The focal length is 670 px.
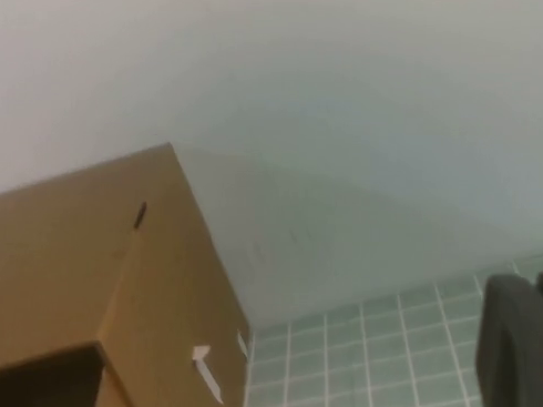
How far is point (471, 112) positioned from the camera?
0.735m

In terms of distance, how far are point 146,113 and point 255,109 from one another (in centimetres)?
12.1

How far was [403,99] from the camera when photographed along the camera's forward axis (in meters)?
0.727

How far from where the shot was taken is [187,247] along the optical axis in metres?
0.730

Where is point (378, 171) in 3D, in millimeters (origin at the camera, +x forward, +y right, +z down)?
(779, 125, -38)

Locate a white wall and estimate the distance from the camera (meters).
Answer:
(315, 56), 0.701 meters

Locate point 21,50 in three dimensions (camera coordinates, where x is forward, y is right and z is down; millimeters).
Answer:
(710, -263, -162)

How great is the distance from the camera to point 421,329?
0.793 metres

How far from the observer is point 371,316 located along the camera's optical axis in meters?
0.847

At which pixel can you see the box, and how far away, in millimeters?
(50, 256), 608 millimeters

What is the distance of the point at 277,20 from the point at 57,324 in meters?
0.370

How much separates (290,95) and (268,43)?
0.208ft

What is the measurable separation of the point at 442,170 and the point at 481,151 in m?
0.047

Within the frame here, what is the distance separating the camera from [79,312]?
502mm

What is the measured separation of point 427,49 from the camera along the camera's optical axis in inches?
27.36

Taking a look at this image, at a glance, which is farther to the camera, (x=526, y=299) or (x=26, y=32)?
(x=26, y=32)

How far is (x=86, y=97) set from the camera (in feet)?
2.419

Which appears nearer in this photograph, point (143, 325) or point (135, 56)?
point (143, 325)
